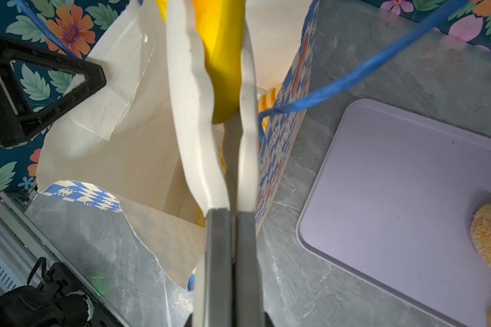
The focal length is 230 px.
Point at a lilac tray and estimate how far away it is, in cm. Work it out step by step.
Location: (409, 174)
Endpoints: (393, 293), (451, 126)
Size in the image = sqrt((451 - 393)^2 + (293 - 126)^2) = 177 px
True size: about 27.3 cm
Distance from the camera = focal length * true size / size in the image = 230 * 27.3 / 177 = 35.5 cm
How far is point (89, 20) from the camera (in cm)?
48.9
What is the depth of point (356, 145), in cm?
40.3
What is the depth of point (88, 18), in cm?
48.6
